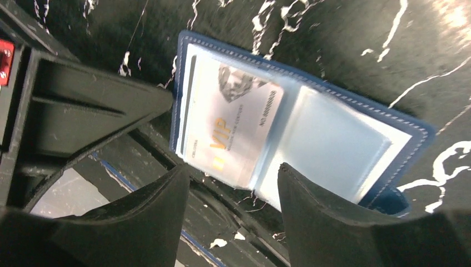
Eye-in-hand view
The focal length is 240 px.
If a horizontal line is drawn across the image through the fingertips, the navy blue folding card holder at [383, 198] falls below it.
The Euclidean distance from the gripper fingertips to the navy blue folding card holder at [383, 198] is 10.4 centimeters.
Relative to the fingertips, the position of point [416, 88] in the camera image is higher.
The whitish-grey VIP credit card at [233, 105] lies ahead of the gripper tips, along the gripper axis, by 3.6 centimeters.
